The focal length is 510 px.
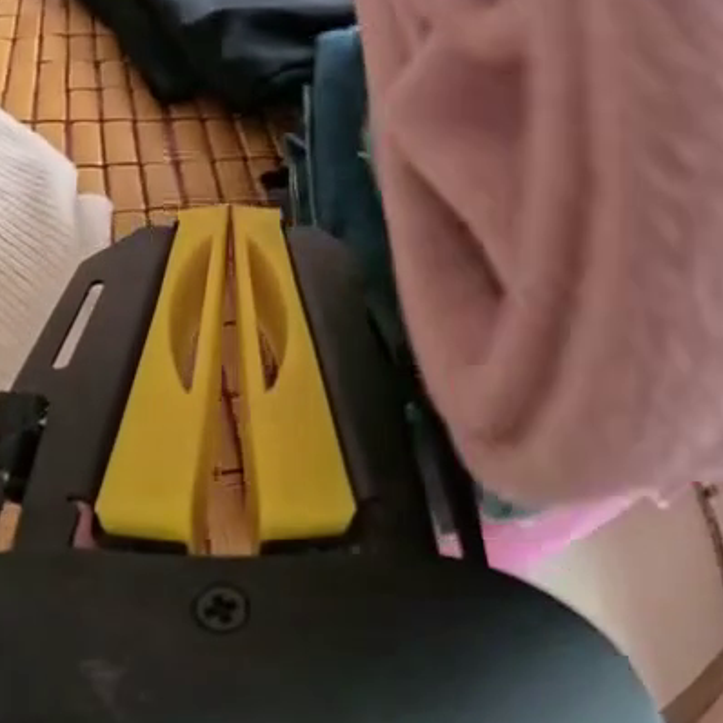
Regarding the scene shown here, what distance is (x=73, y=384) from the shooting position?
7.1 centimetres

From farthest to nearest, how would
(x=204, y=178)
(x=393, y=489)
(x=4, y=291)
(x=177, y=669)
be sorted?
(x=204, y=178), (x=4, y=291), (x=393, y=489), (x=177, y=669)

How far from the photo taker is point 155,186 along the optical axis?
0.314m

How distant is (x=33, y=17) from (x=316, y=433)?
0.502 meters

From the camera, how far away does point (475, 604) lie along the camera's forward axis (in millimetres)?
58

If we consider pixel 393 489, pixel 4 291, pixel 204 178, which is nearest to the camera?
pixel 393 489

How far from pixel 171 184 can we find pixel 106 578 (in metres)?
0.322

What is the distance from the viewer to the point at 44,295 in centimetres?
25.3

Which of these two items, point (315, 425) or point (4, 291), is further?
point (4, 291)

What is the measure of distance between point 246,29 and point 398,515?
0.355 meters

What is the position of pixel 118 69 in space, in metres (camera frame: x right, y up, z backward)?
(-0.197, 0.237, -0.340)

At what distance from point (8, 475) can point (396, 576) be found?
5.3 cm

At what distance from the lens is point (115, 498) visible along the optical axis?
0.063 metres

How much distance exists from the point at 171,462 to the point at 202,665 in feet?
0.094

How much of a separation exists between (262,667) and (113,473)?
0.033 m

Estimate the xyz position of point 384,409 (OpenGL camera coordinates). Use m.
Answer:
(0.004, -0.007, -0.080)

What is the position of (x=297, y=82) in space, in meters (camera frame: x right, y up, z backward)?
(-0.041, 0.198, -0.329)

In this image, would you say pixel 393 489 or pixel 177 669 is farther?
pixel 393 489

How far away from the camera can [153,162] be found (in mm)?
320

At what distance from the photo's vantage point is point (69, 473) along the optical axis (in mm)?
63

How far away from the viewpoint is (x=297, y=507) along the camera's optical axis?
6.9cm

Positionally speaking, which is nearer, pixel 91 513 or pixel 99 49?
pixel 91 513

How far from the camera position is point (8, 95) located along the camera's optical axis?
292 mm
